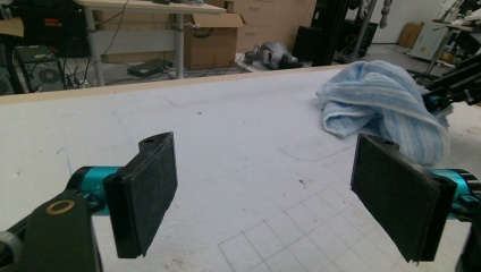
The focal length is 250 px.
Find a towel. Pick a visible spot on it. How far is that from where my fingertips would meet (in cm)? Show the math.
Where the fingertips would meet: pixel (261, 152), depth ≈ 11.4 cm
Towel: pixel (370, 96), depth ≈ 30.3 cm
Forward = object depth − fingertip depth = 30.3 − 11.4 = 18.9 cm
Right of the fingertips ≈ 15.1 cm
Down from the fingertips ≈ -5.6 cm
Distance = √(forward² + right² + down²) = √(18.9² + 15.1² + (-5.6)²) = 24.8 cm
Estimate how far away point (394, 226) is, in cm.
7.6
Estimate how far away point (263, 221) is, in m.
0.182
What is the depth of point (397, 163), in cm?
7.5
